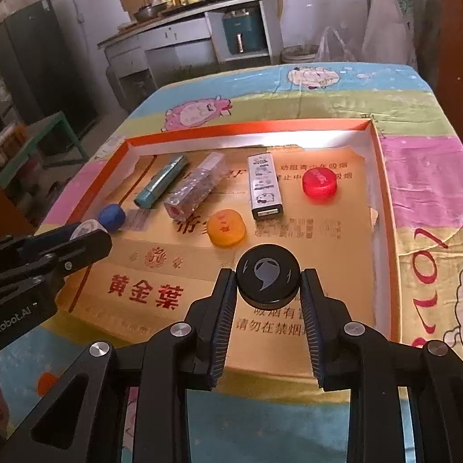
Query: Find the true width of the black round cap.
(A) 1.4 cm
(B) 0.7 cm
(C) 2.8 cm
(D) 0.4 cm
Result: C
